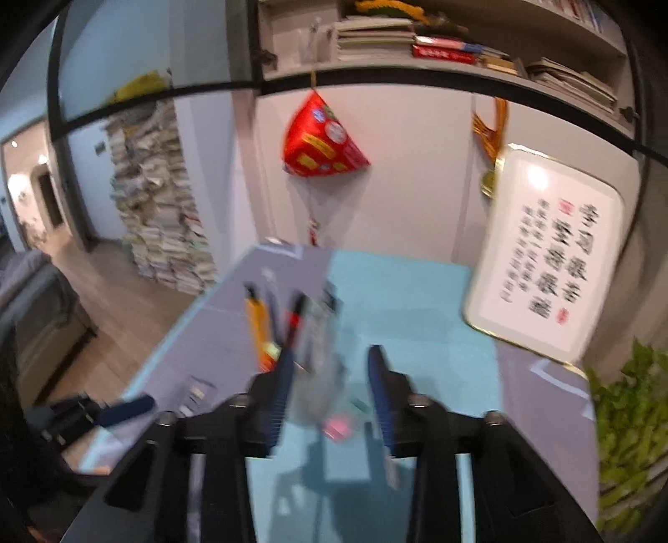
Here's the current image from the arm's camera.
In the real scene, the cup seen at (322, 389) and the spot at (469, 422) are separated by fourteen centimetres, point to point.
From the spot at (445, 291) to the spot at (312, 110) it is forty-three centimetres.
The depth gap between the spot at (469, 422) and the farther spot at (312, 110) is thirty-seven centimetres.
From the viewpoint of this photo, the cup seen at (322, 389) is twenty centimetres away.
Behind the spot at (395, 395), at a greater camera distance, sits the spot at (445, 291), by twenty-eight centimetres.
